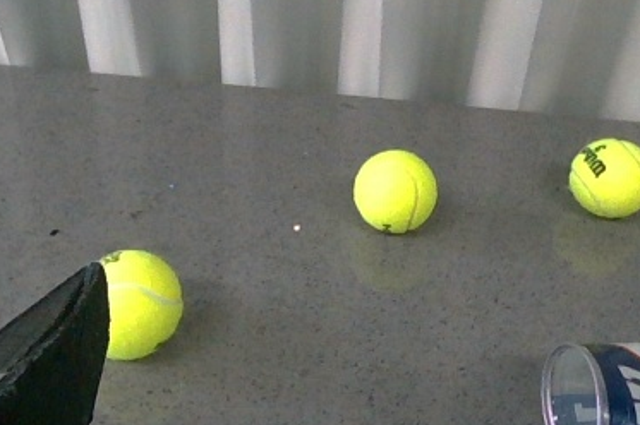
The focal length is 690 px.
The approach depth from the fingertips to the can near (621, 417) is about 5.8in.
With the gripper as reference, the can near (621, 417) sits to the right.
